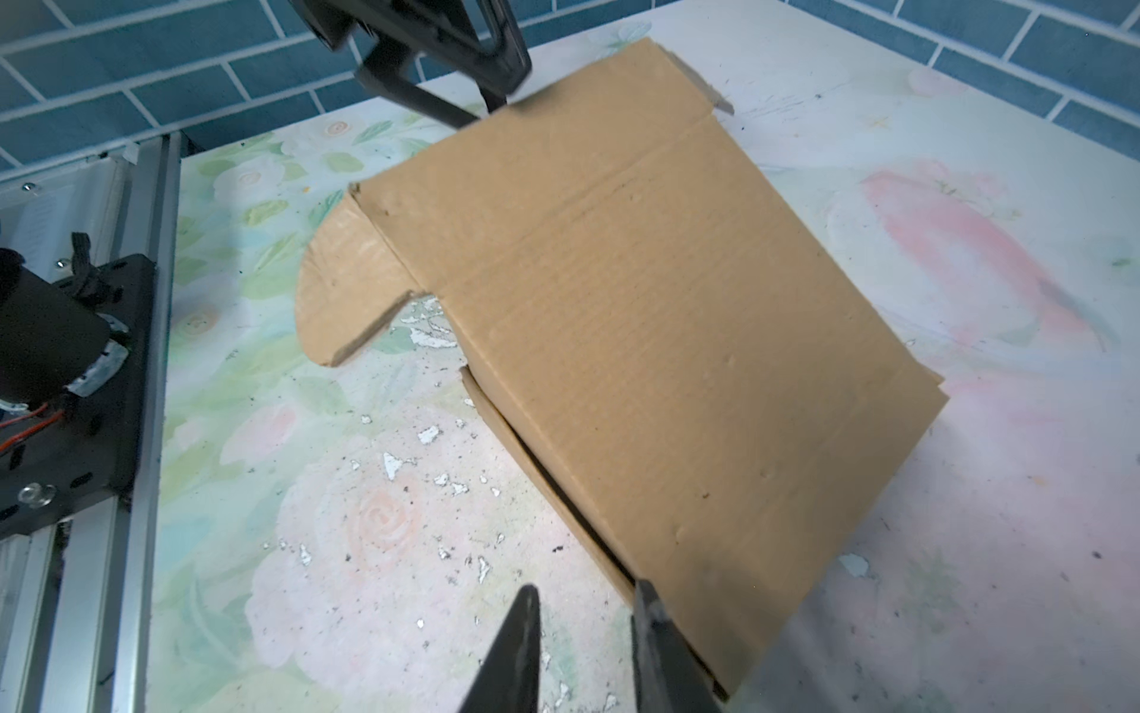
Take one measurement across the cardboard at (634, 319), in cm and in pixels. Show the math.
Actual size ~ 20.4 cm
Endpoints: (423, 151), (869, 507)
Size in pixels = sqrt((869 - 423)**2 + (507 - 151)**2) = 571 px
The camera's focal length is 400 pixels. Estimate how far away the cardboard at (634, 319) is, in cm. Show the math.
Depth = focal length * actual size / size in pixels = 400 * 20.4 / 571 = 14.3 cm
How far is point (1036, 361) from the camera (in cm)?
23.3
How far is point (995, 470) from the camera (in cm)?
20.3
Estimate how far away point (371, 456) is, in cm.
22.7
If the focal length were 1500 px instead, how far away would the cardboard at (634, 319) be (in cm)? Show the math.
Depth = focal length * actual size / size in pixels = 1500 * 20.4 / 571 = 53.6 cm
